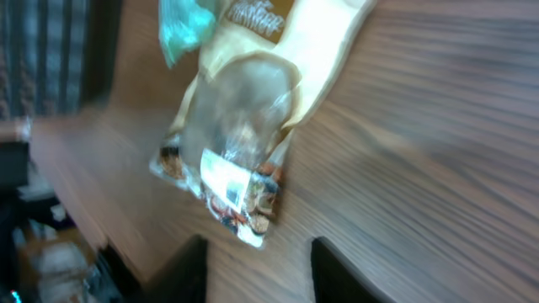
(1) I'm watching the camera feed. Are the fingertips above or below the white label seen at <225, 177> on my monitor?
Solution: Below
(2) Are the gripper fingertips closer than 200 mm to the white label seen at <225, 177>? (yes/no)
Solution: Yes
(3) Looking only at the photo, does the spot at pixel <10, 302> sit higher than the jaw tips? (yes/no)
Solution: No
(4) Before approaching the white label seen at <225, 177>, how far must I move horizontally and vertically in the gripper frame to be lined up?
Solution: 35 mm to the left, 42 mm down
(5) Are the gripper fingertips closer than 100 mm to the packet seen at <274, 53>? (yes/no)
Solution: No
